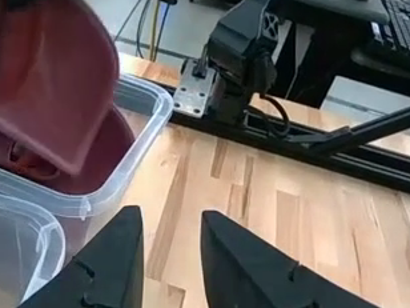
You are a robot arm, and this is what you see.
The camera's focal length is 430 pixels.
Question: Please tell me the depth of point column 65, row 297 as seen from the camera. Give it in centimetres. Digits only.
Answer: 6.1

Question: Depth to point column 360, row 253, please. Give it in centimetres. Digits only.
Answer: 52.8

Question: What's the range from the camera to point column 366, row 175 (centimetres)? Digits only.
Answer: 65.0

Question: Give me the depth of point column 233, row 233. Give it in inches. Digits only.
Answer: 3.6

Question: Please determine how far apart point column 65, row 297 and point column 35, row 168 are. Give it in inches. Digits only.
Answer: 11.4

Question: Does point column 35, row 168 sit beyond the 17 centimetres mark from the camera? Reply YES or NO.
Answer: YES

